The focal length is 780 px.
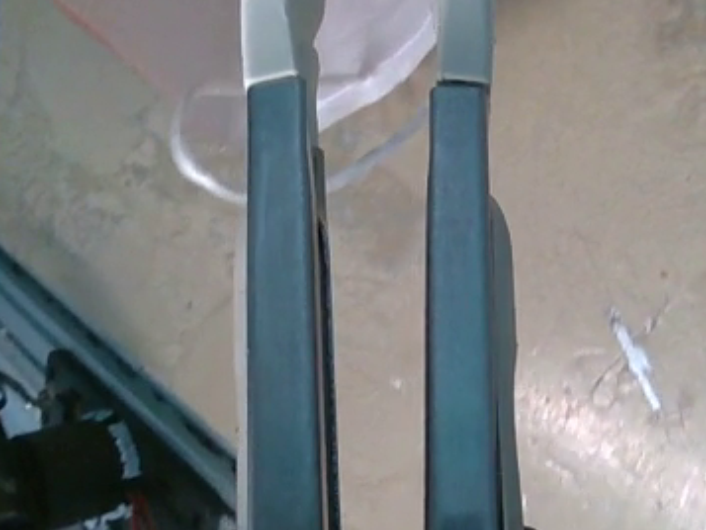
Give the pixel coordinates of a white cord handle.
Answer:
(198,151)

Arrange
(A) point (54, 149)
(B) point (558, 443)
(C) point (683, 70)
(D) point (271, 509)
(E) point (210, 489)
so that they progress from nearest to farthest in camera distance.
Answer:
(D) point (271, 509), (C) point (683, 70), (B) point (558, 443), (E) point (210, 489), (A) point (54, 149)

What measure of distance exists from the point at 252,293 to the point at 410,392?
0.855 ft

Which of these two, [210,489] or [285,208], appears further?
[210,489]

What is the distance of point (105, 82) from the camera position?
1.603 ft

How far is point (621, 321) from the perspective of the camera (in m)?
0.27

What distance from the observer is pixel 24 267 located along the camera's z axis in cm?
60.2

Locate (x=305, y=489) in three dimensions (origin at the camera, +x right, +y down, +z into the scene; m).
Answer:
(-0.005, 0.023, 0.077)

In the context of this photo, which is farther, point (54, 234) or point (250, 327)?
point (54, 234)

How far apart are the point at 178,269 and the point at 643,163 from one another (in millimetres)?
277

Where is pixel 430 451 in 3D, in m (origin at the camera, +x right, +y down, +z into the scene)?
(0.008, 0.020, 0.080)

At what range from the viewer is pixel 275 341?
81 mm

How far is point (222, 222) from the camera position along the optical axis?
0.42 meters

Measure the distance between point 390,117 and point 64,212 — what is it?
298 millimetres

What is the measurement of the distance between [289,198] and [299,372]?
19mm

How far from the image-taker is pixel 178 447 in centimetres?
45.0

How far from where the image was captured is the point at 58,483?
1.450 ft

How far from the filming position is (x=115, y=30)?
8.78 inches
